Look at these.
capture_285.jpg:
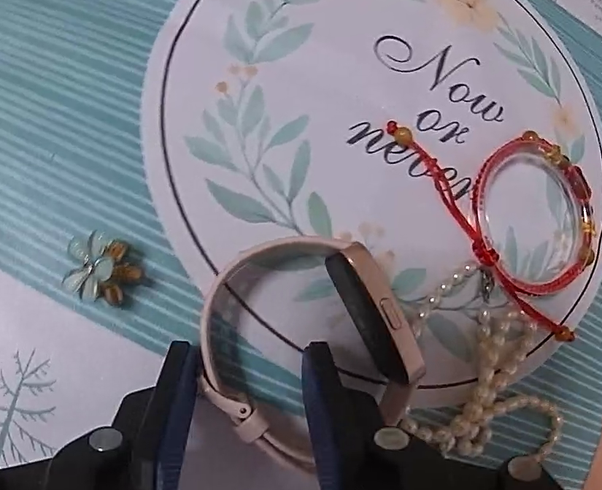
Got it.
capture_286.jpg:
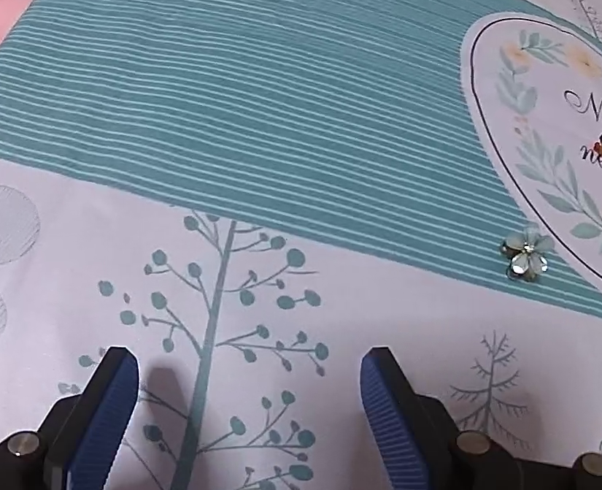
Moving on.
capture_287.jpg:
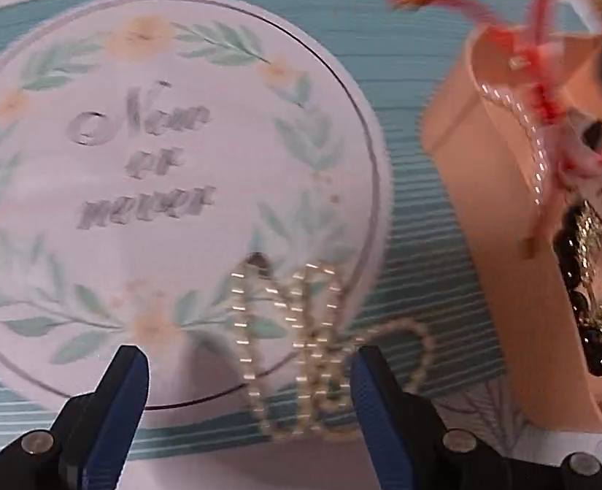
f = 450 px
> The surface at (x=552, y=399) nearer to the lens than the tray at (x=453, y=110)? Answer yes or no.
Yes
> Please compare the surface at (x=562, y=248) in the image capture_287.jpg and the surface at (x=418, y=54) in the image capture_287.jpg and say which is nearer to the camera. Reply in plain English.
Closer: the surface at (x=562, y=248) in the image capture_287.jpg
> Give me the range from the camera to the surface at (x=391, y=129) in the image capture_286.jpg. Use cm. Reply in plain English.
Roughly 18.8 cm.
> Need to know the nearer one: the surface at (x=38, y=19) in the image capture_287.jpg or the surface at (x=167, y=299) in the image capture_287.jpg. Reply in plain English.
It's the surface at (x=167, y=299) in the image capture_287.jpg.
